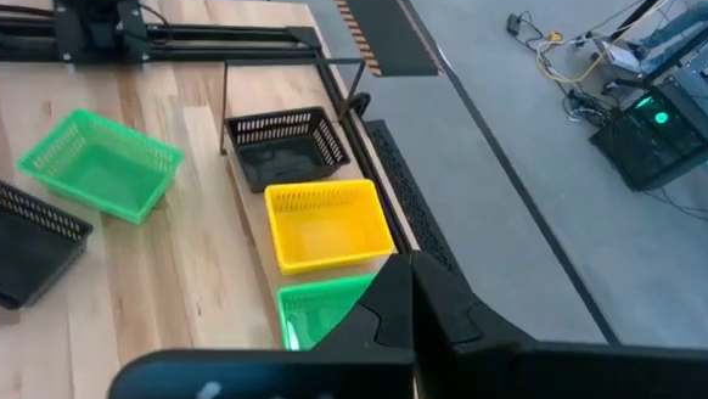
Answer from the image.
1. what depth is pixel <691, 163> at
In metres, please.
2.222m
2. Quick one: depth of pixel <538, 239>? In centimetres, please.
197.4cm
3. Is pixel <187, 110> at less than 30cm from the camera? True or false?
false
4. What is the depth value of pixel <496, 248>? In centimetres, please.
185.2cm
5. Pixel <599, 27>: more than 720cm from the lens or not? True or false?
false
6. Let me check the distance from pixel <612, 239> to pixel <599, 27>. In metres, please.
2.201m
